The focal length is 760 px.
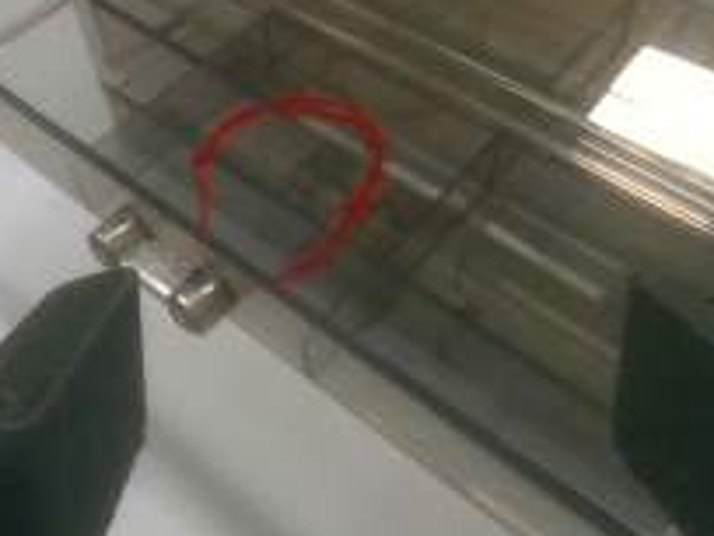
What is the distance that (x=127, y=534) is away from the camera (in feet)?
0.694

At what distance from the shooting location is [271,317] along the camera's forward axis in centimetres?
14.7

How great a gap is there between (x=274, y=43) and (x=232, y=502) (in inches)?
5.07

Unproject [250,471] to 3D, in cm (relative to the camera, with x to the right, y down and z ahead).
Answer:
(-3.2, 6.0, 22.3)

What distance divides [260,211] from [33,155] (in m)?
0.084

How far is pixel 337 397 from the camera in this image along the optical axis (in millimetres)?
155

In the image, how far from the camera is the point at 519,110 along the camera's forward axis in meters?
0.162

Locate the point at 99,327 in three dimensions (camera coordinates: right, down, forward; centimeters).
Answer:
(-2.8, 0.6, 8.1)

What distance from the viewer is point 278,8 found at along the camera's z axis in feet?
0.619

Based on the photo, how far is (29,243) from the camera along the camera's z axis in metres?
0.269

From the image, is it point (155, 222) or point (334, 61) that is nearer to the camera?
point (155, 222)

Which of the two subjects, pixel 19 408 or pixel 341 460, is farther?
pixel 341 460

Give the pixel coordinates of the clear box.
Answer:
(551, 110)

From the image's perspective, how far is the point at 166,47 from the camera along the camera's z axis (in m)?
0.228

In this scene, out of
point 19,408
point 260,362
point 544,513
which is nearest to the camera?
point 19,408

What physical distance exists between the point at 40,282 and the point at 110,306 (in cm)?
19.3

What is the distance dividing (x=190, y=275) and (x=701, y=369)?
9.8 centimetres

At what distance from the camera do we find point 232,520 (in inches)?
8.46
